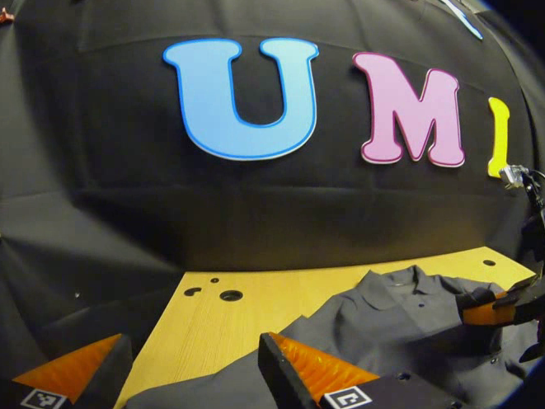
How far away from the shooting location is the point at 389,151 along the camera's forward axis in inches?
23.64

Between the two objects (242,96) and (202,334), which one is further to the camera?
(242,96)

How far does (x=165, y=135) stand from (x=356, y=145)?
0.430 metres

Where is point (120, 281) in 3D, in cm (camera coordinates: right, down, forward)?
(-36.8, 22.0, 54.8)

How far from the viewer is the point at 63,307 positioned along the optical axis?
1.396ft

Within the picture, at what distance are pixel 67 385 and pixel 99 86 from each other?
0.619 meters

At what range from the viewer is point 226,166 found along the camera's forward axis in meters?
0.553

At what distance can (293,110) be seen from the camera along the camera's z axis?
0.541 meters

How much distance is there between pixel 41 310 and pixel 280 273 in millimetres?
613

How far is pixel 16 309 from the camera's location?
32.7cm

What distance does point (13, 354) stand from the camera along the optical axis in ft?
0.865

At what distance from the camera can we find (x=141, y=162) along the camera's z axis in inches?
20.07

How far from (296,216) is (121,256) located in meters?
0.442

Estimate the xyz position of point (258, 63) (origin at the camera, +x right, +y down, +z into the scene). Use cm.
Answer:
(-0.6, -34.5, 50.3)

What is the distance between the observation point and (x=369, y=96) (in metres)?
0.563

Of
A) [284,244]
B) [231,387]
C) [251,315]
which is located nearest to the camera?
[231,387]

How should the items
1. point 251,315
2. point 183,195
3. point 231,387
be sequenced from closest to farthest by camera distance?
point 231,387 → point 251,315 → point 183,195

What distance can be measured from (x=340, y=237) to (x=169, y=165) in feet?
1.514

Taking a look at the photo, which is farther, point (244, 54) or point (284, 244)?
point (284, 244)

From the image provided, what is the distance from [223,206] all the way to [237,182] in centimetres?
7.1

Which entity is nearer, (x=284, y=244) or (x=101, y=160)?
(x=101, y=160)

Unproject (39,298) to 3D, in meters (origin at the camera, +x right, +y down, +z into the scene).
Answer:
(-0.505, 0.244, 0.380)

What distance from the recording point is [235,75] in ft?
1.643
